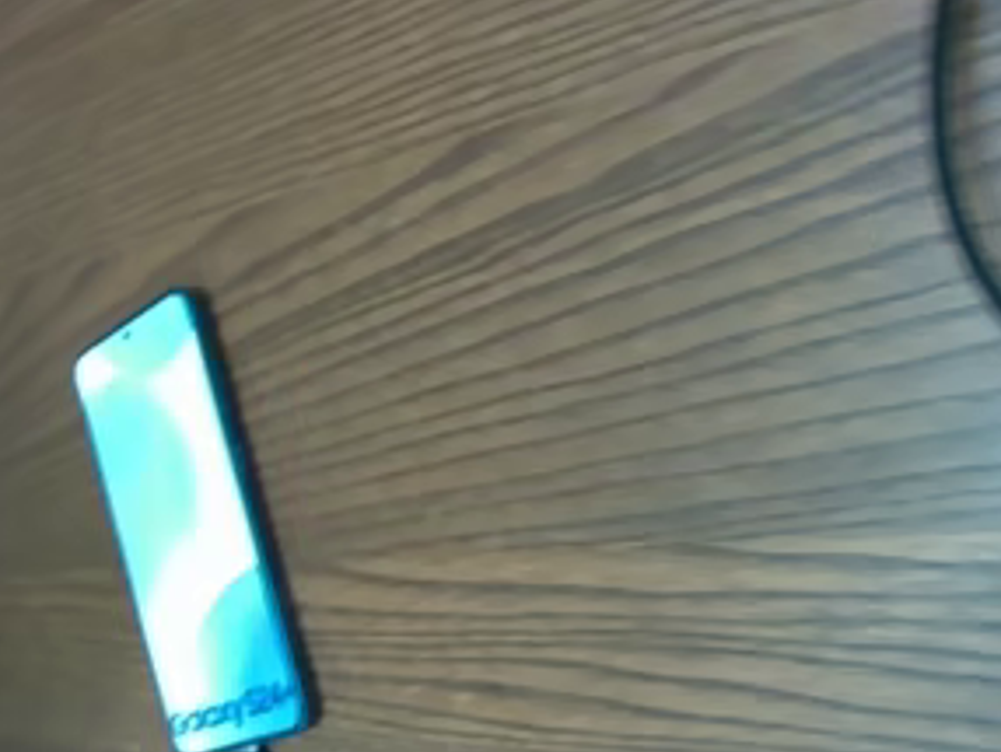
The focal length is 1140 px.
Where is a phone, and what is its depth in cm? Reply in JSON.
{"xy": [148, 372], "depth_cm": 40.2}
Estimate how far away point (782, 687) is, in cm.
28.7
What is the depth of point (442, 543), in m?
0.34
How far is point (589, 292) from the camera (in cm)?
30.6
